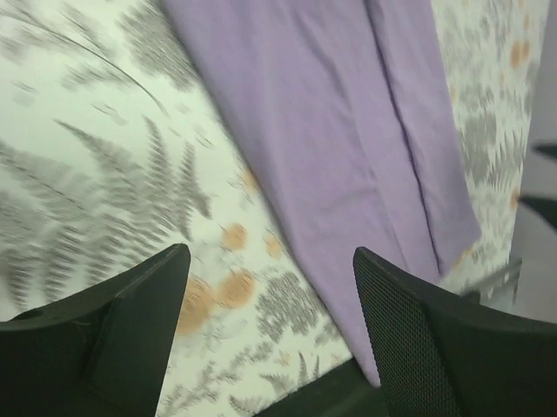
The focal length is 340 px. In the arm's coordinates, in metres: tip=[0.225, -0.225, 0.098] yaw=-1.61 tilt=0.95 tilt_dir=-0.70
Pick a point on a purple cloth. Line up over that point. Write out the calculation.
Purple cloth: at (329, 91)
Where the gripper would land: (183, 222)
Gap right in the picture ≈ 0.127 m
Gap up in the picture ≈ 0.090 m
Picture right, in the arm's axes = (cos(yaw), sin(yaw)) = (cos(-1.61), sin(-1.61)) = (-0.039, -0.999)
Picture up, in the arm's axes = (-sin(yaw), cos(yaw)) = (0.999, -0.039)
Move = gap right × picture right + gap up × picture up = 0.127 × (-0.039, -0.999) + 0.090 × (0.999, -0.039) = (0.085, -0.130) m
Target = tip + move = (0.225, -0.225) + (0.085, -0.130) = (0.310, -0.355) m
Length of the move = √(0.085² + (-0.130)²) = 0.155 m
Lined up already (within 0.02 m)? 0.155 ≥ 0.02, so no
